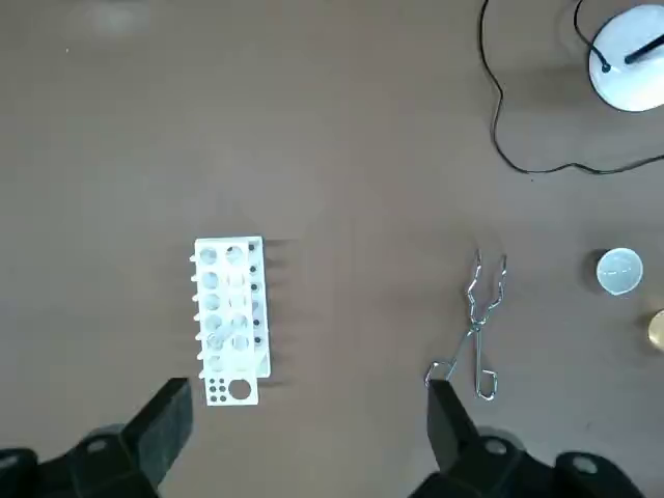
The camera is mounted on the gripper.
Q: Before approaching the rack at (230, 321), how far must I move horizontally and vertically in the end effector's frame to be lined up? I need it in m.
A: 0.133 metres to the left, then 0.084 metres down
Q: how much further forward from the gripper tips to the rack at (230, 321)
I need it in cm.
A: 36.4 centimetres
